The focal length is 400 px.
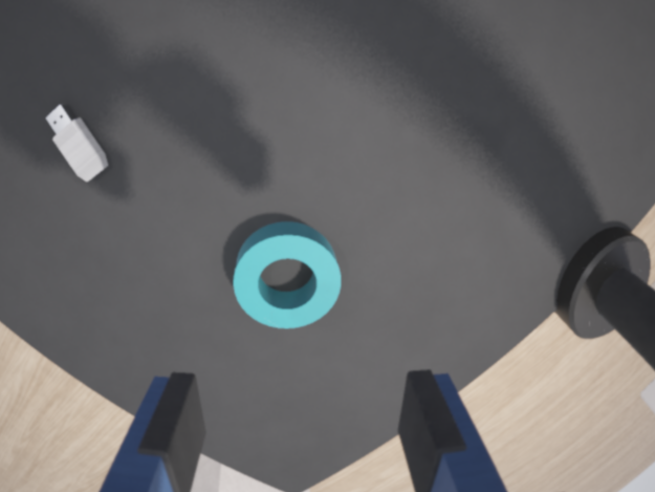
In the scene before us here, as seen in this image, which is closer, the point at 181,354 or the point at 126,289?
the point at 126,289

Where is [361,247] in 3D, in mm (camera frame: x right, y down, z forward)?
(19, 1, 232)

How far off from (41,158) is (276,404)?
227 mm

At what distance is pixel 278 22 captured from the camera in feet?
0.574

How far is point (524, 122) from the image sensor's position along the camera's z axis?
0.692 ft

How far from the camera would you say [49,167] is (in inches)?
7.35

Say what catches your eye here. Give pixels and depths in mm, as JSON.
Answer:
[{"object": "USB stick", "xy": [77, 144], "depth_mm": 176}]

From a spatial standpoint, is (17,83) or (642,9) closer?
(17,83)

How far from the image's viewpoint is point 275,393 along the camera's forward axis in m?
0.273

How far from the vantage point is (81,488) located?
1.662 meters

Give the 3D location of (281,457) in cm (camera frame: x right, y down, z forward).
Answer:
(-3.6, 17.9, 30.8)

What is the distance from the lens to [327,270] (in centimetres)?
21.4

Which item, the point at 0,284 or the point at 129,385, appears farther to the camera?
the point at 129,385

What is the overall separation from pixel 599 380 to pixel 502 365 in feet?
2.542

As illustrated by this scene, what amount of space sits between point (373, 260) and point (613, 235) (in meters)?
0.180

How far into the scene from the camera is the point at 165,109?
7.29 inches

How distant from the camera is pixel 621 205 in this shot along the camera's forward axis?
245mm

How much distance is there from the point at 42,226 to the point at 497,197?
0.276 m
